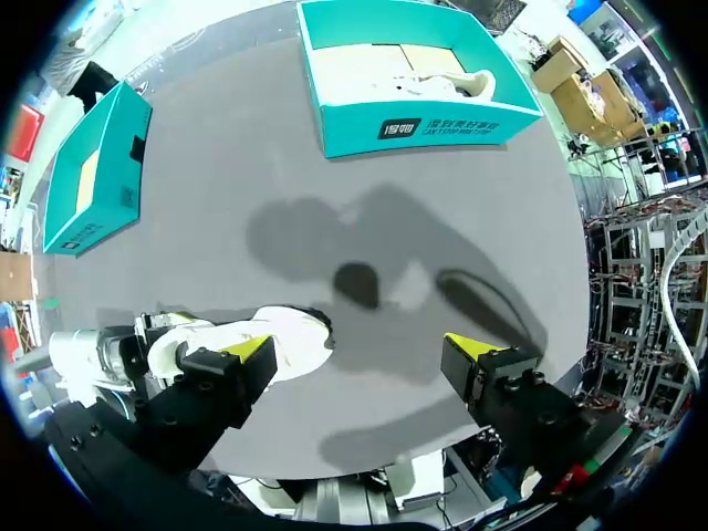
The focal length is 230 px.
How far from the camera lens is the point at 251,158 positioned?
34.1 centimetres

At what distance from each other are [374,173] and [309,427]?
0.46 meters

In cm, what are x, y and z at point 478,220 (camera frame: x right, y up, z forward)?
(21.1, 6.0, 37.3)

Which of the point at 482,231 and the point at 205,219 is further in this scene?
the point at 482,231

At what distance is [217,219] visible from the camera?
1.090 ft

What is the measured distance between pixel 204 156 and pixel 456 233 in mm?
468

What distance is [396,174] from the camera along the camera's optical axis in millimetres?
362

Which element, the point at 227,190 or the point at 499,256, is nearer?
the point at 227,190

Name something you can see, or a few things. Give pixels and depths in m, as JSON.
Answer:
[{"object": "sneaker", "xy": [297, 333], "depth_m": 0.279}]

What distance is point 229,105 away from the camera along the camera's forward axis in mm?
338

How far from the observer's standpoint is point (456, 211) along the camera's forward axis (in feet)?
1.21

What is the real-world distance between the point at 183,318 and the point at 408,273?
0.37m

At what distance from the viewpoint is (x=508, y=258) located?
0.38 meters

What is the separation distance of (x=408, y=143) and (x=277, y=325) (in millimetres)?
335

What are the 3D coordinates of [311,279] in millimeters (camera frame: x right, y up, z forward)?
(-71, -37, 343)

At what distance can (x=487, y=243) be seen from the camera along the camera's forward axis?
0.37m

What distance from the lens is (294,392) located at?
33.2cm

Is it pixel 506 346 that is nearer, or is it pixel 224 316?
pixel 224 316
